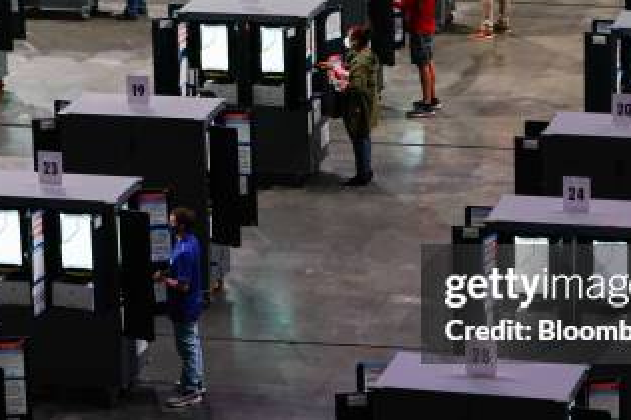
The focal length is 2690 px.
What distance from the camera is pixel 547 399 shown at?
15.7 meters

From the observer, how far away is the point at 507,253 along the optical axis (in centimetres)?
1888

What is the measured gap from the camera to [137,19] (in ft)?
102

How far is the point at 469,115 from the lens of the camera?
2735cm

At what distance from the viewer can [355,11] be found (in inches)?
1066

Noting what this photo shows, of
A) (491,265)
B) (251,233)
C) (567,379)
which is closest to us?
(567,379)

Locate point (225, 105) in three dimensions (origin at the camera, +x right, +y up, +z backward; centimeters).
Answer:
(-73, 86, -2191)

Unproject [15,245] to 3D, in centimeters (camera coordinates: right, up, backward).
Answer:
(-219, -26, -1963)

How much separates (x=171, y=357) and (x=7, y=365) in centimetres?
406

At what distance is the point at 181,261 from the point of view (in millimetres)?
19444

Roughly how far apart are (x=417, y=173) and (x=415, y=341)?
4.43 m

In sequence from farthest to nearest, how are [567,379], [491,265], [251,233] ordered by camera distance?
1. [251,233]
2. [491,265]
3. [567,379]

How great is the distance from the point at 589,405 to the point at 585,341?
268 centimetres

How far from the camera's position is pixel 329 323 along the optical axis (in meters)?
21.7

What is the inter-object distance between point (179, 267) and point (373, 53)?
23.7ft

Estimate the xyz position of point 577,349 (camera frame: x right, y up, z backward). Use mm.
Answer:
(1867, -990, -19162)

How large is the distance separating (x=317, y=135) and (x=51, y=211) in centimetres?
619

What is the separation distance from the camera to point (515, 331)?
760 inches

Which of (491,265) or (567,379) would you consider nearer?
(567,379)

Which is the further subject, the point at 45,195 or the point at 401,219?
the point at 401,219

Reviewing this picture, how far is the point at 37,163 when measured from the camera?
20.7m

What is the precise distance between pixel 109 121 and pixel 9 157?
4.72 meters

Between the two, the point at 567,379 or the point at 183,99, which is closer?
the point at 567,379
